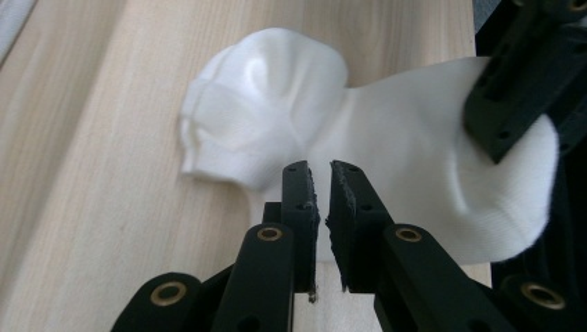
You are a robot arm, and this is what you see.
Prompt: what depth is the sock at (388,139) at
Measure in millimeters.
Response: 110 mm

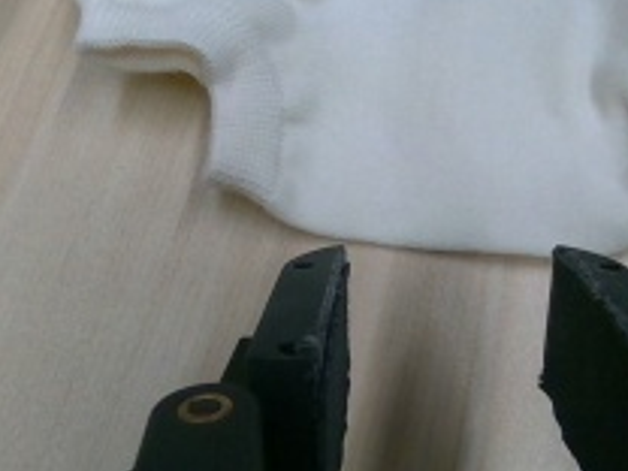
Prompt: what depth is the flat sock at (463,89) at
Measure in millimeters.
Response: 150 mm

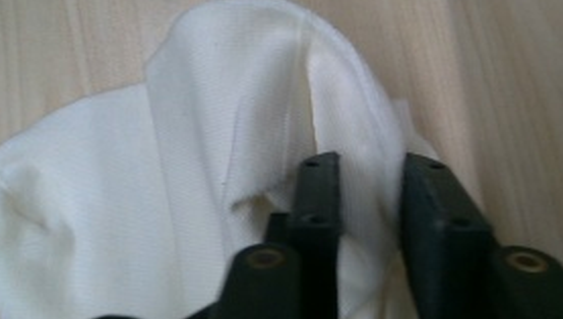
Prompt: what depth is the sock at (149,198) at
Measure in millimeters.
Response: 147 mm

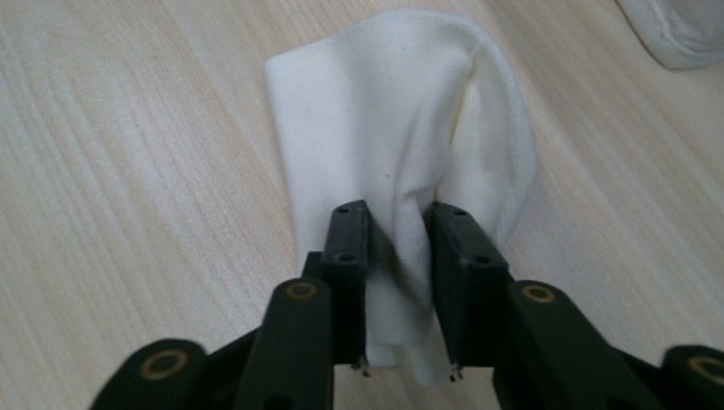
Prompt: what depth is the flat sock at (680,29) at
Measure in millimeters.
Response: 109 mm

